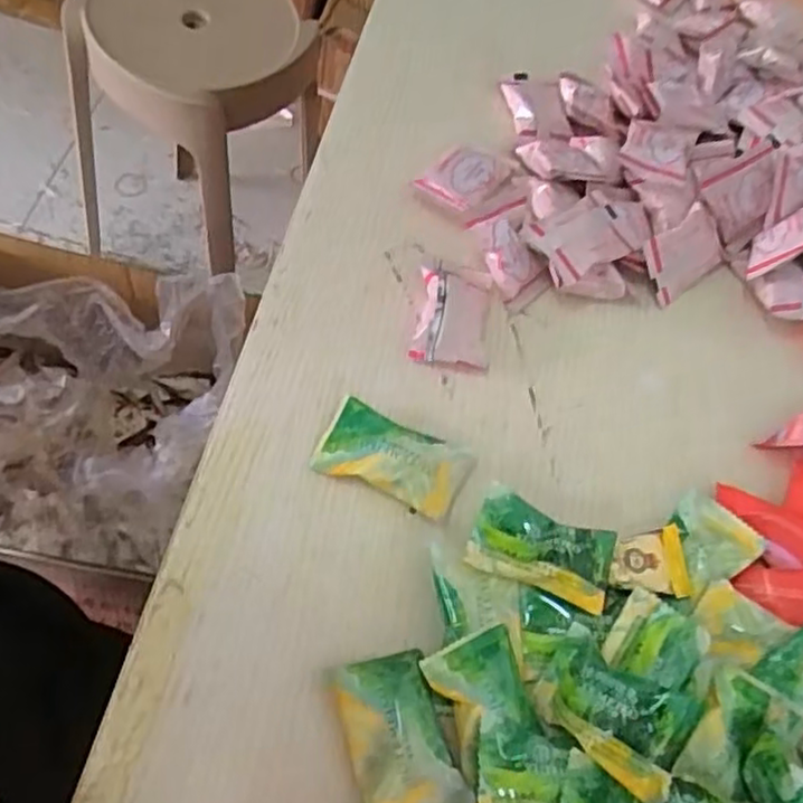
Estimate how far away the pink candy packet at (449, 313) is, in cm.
40.7
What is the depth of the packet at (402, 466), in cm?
36.4
